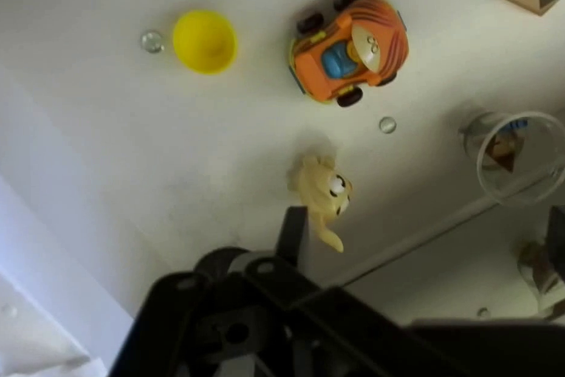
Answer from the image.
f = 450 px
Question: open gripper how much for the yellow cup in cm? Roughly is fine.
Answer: 6

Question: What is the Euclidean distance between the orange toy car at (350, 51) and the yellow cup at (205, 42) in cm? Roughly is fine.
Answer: 15

